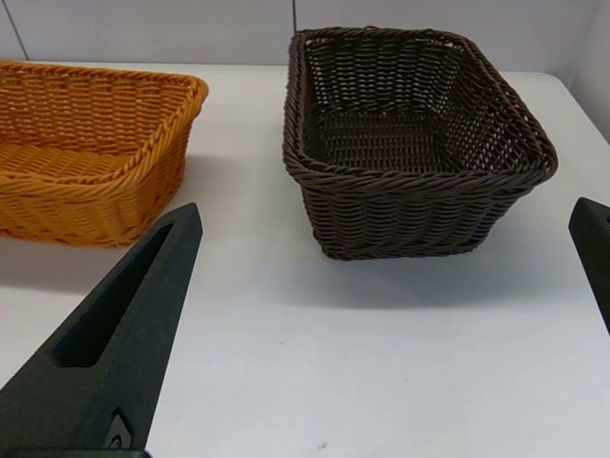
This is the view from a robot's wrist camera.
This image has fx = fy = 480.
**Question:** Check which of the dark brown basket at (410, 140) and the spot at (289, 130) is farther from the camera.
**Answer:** The dark brown basket at (410, 140).

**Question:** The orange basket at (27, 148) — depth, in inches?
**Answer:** Approx. 21.0 inches.

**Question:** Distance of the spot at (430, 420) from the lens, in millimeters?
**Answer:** Approx. 279 millimeters.

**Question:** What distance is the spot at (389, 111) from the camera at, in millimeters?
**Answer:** Approx. 578 millimeters.

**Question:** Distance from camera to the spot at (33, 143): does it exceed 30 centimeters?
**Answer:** Yes.

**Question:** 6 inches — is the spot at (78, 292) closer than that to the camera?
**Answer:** No.

